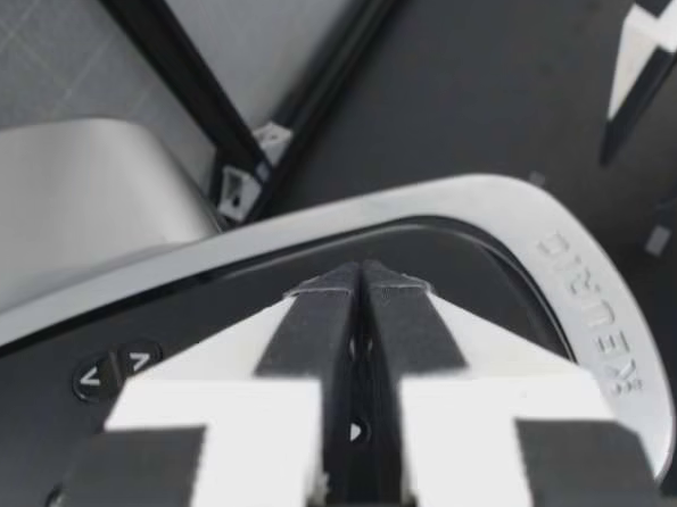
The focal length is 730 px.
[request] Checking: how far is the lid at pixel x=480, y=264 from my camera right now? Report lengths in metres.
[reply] 0.176 m
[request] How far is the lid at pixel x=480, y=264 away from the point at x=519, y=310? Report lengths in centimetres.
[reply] 1.5 cm
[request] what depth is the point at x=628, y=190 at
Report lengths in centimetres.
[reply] 45.6 cm
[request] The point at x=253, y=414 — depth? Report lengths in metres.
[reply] 0.063 m
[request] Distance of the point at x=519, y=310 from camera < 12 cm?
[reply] no
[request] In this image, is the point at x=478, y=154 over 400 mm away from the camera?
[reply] yes
